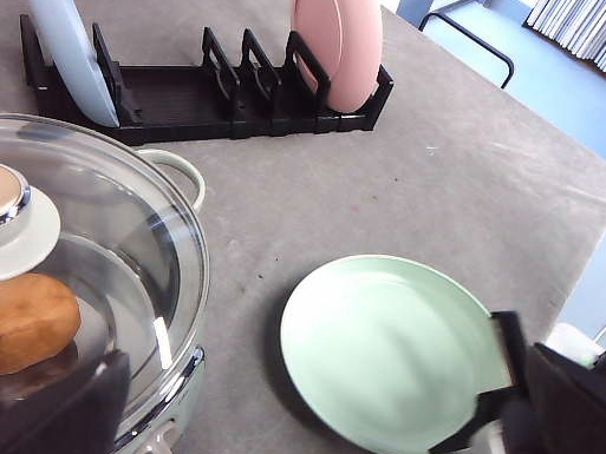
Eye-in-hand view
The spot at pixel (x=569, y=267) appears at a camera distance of 660 millimeters.
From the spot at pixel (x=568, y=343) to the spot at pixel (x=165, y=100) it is 537 millimeters.
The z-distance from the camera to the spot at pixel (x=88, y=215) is 421 millimeters.
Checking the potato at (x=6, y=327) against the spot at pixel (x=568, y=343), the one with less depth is the potato at (x=6, y=327).
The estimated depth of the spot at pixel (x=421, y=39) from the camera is 963 millimeters.
